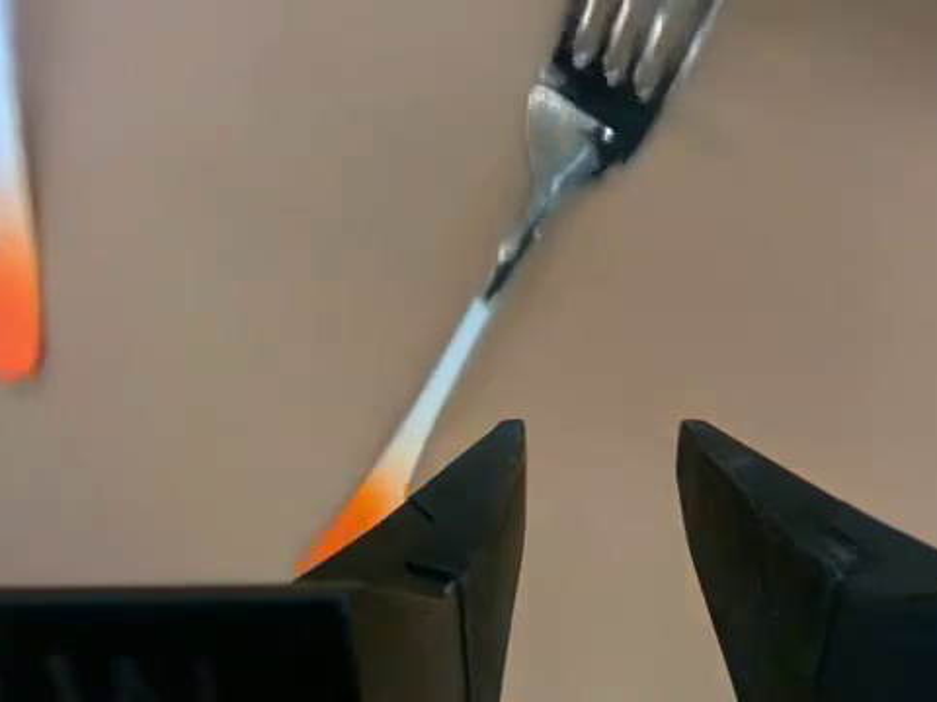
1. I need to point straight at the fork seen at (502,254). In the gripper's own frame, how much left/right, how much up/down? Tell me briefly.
The gripper should go 0.023 metres left and 0.025 metres up.
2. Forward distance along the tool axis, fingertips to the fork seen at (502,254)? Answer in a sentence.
Only counting the approach direction, the fork seen at (502,254) is forward of the fingertip plane by 0.053 metres.
